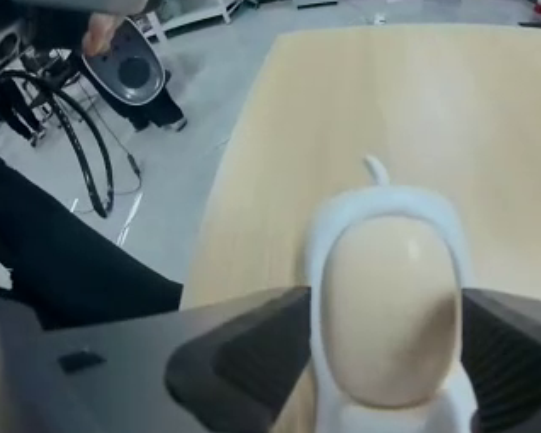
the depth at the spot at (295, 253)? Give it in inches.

Close to 7.9 in.

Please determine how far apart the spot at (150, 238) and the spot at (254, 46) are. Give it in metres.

approx 1.793 m

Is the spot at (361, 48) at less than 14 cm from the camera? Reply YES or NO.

NO

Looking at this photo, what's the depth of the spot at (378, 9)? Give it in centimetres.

191.5 cm or so.

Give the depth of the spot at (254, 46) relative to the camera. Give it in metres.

Depth: 2.113 m.

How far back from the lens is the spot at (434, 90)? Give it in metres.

Estimated at 0.221 m.

